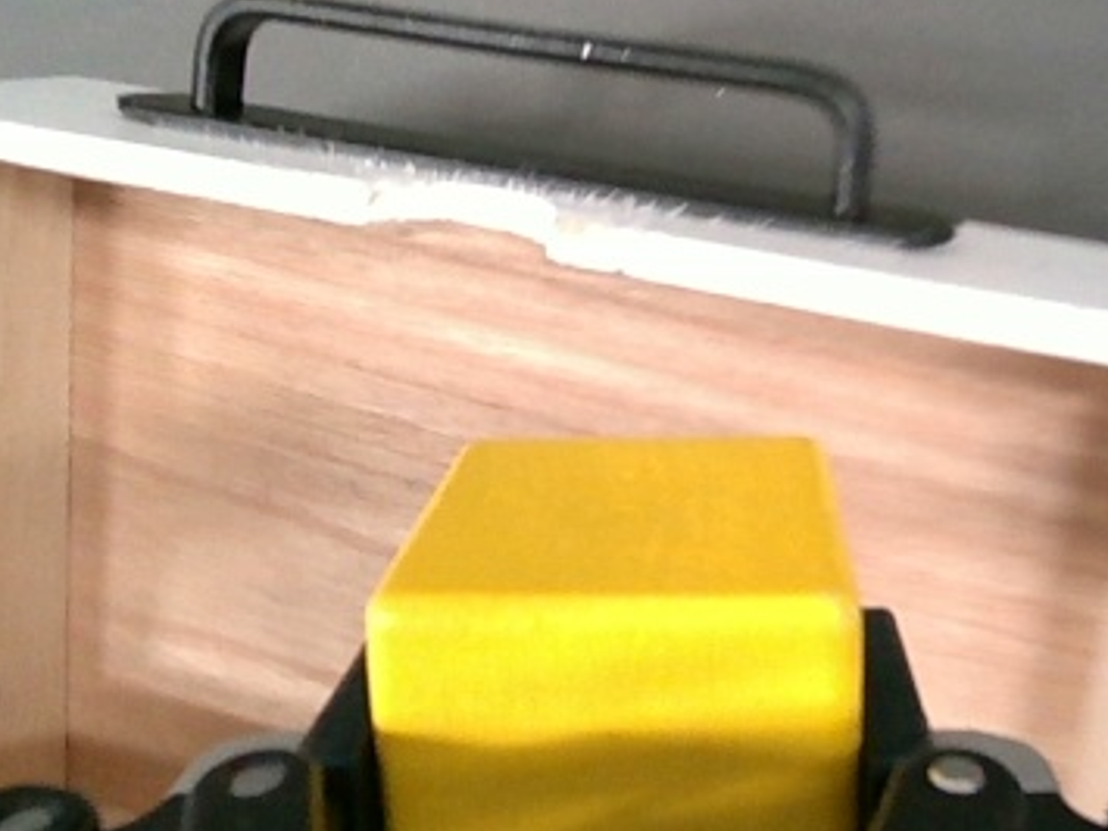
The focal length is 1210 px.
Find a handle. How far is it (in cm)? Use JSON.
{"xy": [229, 29], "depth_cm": 31.7}
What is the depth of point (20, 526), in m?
0.354
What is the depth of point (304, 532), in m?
0.354
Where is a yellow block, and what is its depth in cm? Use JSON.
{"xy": [616, 638], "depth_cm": 11.5}
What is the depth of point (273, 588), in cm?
36.1
